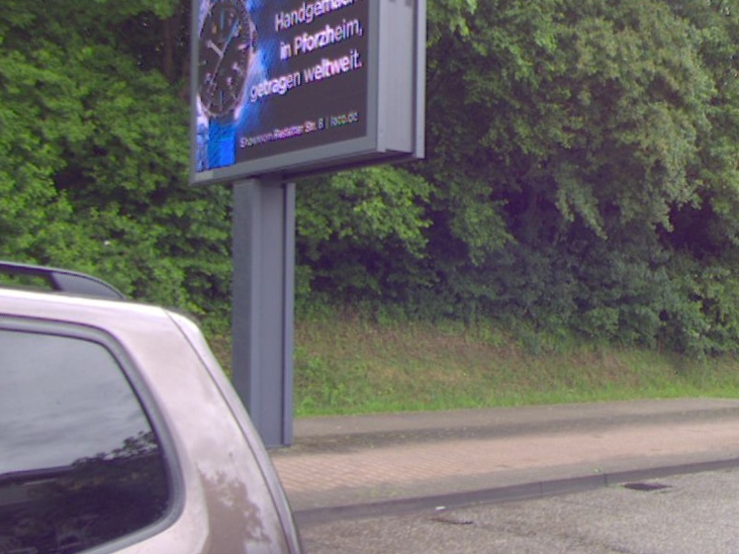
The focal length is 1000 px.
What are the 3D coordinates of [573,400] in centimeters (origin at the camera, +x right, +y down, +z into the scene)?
(371, 217, 1790)

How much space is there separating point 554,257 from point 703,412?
6.37m

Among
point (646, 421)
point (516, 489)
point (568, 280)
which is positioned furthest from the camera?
point (568, 280)

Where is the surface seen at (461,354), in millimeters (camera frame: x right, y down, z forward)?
(1864, 1489, 19948)

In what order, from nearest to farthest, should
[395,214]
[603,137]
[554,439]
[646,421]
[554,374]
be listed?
[554,439], [646,421], [395,214], [603,137], [554,374]

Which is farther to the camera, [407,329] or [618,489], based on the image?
[407,329]

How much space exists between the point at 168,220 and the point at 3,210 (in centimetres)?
288

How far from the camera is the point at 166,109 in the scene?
631 inches

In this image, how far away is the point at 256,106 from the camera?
11399 mm

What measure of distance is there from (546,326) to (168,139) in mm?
10272

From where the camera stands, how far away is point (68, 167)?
17.8 m

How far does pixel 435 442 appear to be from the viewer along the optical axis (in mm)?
12067

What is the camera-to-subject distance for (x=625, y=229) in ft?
76.5

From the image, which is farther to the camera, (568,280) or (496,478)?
(568,280)

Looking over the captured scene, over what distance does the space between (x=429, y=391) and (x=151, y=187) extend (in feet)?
19.3

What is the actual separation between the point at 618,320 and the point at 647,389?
12.1 ft

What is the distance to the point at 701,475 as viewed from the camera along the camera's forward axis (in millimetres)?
10732

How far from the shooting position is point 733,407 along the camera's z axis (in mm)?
17375

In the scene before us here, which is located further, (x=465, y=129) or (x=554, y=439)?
(x=465, y=129)

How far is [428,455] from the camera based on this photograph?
11139 mm

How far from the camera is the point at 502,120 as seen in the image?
18.4 metres

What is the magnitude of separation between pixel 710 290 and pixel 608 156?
21.7ft

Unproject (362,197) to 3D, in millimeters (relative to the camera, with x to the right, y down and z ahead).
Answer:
(-85, -1285, 17131)
